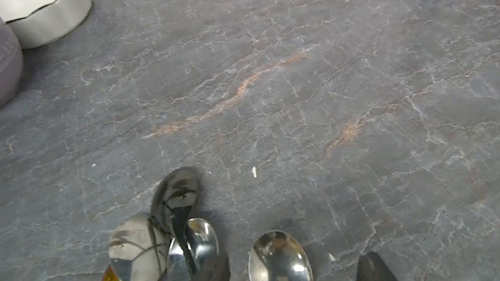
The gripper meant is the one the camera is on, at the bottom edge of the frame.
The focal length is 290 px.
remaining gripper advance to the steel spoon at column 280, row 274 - 5 cm.
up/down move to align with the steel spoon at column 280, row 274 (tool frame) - Down by 8 cm.
